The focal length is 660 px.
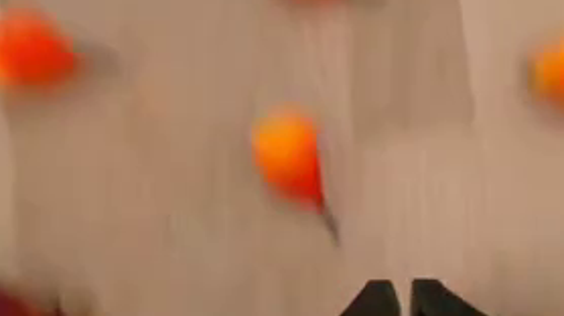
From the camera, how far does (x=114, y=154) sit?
0.892 feet

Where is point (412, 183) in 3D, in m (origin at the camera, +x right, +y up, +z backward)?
(0.053, -0.010, -0.260)

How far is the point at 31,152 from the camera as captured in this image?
0.275 metres

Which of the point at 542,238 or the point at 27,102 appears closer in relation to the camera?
the point at 542,238

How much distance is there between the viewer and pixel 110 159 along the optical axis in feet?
0.892

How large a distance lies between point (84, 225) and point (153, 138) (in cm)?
4.4

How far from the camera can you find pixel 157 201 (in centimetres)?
26.7

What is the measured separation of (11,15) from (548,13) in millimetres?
223

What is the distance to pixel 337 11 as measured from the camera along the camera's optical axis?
0.273 meters

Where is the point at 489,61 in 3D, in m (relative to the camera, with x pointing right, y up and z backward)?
(0.086, 0.039, -0.265)

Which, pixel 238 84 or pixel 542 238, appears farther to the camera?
pixel 238 84

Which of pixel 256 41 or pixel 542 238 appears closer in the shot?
pixel 542 238

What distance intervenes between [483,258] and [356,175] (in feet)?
0.199

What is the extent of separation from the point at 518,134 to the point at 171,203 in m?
0.143

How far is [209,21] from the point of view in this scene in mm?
277

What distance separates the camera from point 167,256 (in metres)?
0.264

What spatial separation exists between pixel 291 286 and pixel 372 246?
3.6 centimetres

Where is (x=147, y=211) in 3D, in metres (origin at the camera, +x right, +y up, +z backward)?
(-0.053, -0.022, -0.267)

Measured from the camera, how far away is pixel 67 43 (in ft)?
0.902

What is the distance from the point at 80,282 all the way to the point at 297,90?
0.116m

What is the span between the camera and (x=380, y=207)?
0.259m
